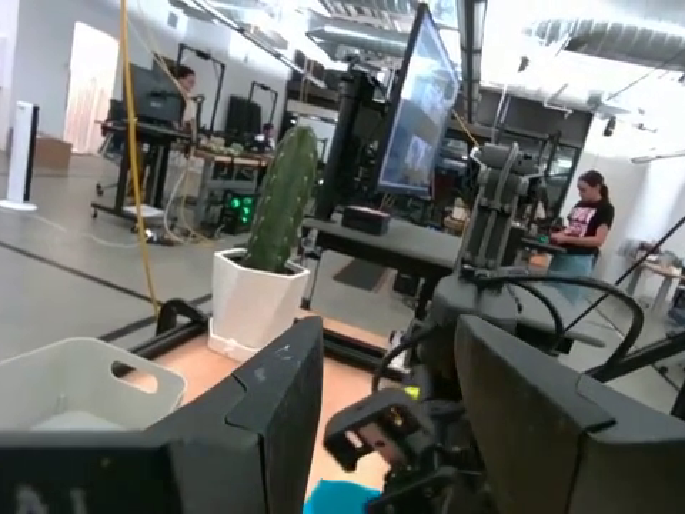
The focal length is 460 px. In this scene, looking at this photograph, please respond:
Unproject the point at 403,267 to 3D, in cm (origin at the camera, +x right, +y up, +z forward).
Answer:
(15.0, -2.7, 114.7)

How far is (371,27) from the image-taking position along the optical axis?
191.87 inches

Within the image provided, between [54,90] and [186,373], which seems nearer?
[186,373]

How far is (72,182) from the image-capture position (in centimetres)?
521.6

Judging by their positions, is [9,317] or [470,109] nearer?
[9,317]

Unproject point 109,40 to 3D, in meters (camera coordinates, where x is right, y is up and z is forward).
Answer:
(-2.718, 2.518, 5.403)

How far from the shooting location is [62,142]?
521.0cm

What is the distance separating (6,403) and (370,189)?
0.829 m

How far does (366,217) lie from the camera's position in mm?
1206

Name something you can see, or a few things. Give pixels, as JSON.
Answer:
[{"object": "person", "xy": [585, 214]}]

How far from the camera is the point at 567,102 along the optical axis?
4684mm

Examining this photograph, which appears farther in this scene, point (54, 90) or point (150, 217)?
point (54, 90)

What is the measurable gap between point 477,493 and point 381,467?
0.270 m

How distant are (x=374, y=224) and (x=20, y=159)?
12.901 feet

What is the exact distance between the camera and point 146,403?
449 millimetres

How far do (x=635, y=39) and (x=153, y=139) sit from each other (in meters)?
4.060

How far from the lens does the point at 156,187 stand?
4446 millimetres

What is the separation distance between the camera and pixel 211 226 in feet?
16.225
